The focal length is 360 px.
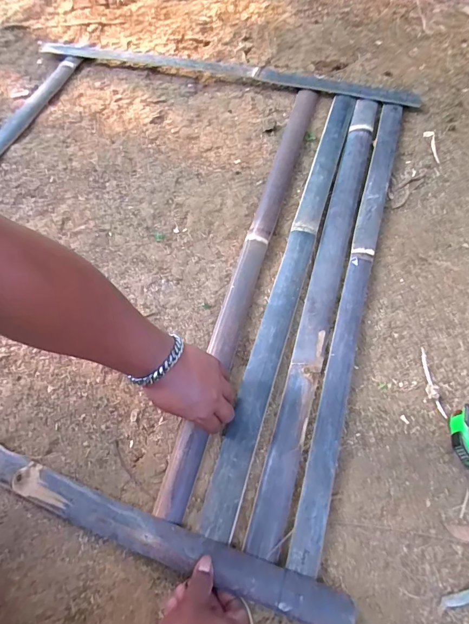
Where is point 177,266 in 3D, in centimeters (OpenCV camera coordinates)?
(-9.5, -7.6, 60.6)

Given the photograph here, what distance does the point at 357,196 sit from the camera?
25.00 inches

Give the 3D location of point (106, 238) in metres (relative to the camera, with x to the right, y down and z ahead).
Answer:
(-0.225, -0.130, 0.637)

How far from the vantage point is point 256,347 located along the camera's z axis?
0.534 meters

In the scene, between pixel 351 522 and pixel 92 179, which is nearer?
pixel 351 522

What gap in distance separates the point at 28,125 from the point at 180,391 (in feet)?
2.354

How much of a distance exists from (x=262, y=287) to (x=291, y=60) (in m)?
0.592

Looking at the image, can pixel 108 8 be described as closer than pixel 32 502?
No

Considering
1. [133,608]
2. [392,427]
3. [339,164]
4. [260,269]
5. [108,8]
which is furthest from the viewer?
[108,8]

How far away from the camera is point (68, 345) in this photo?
12.11 inches

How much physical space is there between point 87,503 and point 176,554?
12.7cm

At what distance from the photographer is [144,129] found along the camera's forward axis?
75.5cm

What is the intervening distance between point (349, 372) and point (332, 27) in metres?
0.858

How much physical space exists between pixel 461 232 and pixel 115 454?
0.656 metres

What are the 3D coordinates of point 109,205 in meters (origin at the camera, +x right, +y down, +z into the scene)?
(-0.231, -0.197, 0.668)

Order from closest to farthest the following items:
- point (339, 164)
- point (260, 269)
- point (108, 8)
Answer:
point (260, 269)
point (339, 164)
point (108, 8)

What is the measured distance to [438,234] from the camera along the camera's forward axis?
61.8 cm

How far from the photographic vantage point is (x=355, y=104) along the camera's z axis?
2.401 feet

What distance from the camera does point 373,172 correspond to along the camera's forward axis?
2.160 ft

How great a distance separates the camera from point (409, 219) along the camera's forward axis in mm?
629

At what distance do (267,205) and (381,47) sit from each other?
0.537 metres

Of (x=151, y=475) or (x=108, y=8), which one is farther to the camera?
(x=108, y=8)

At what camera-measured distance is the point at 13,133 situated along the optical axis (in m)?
0.761
